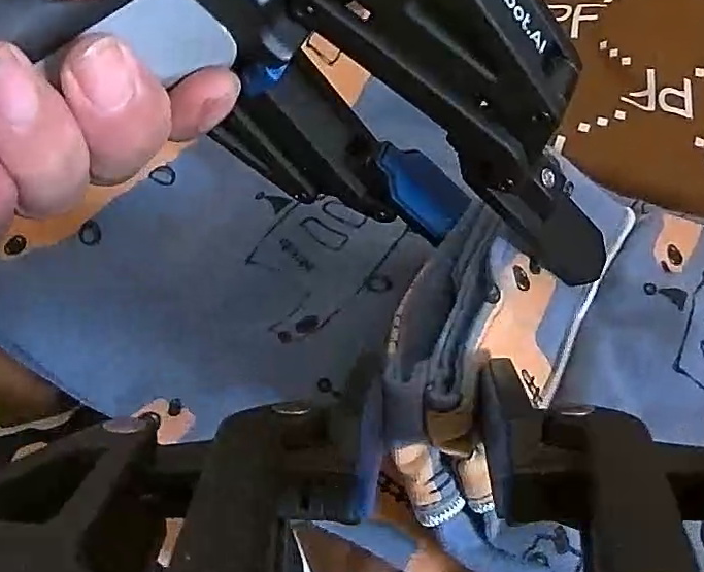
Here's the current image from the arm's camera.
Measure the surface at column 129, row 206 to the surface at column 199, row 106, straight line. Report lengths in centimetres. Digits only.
11.0
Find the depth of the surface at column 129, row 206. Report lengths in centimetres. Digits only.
25.1
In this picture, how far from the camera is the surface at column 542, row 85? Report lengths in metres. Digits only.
0.146
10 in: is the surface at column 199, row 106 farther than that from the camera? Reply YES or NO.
NO
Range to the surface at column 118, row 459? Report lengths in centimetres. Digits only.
8.6
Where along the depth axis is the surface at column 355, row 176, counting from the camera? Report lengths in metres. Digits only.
0.205
